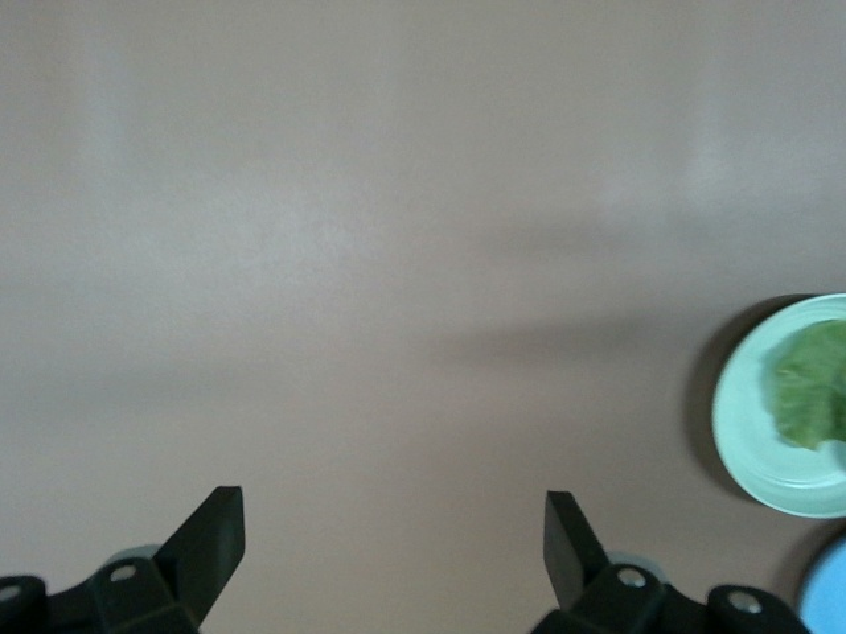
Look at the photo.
Prompt: I'm aiming for the lettuce: left or right from here? Reply in plain English.
Response: From the hand's current position, the lettuce is to the right.

Prompt: How much further along its pointing direction must the tool tip go to reach the level of the lettuce? A rough figure will do. Reply in plain English.
Response: The fingertips would draw level with the lettuce after a forward move of 279 mm.

